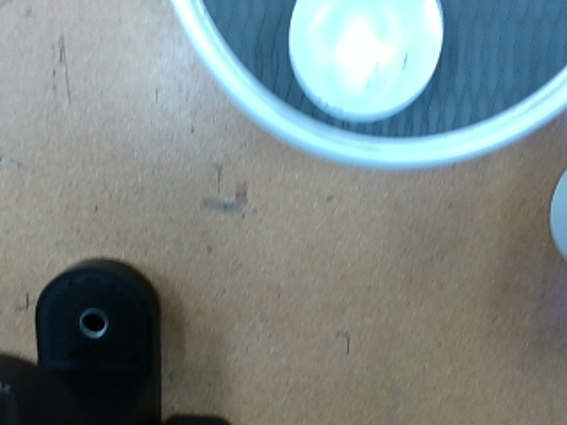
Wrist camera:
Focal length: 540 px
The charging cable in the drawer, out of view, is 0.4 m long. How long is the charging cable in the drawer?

0.4 m

Estimate the camera's range to the spot at pixel (252,57).

34.1 centimetres.

What depth does the camera see the spot at (399,200) at?

54.0 centimetres.

Length of the straight line joining the spot at pixel (365,54) and the spot at pixel (252,57)?

7.1 centimetres.

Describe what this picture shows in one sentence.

A round white-rimmed object with a grey ridged inside holds a smaller white round item on a marked brown surface, with a black gripper part at the lower left and another pale object partly in view at the right.

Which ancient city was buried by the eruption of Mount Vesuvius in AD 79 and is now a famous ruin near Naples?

The city was Pompeii.

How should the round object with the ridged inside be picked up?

Grip it gently by its rim and keep it level so that what is inside doesn't slide.

What's the depth of the spot at pixel (365,54) in this frame?

32.3 centimetres.

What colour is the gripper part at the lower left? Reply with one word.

Black

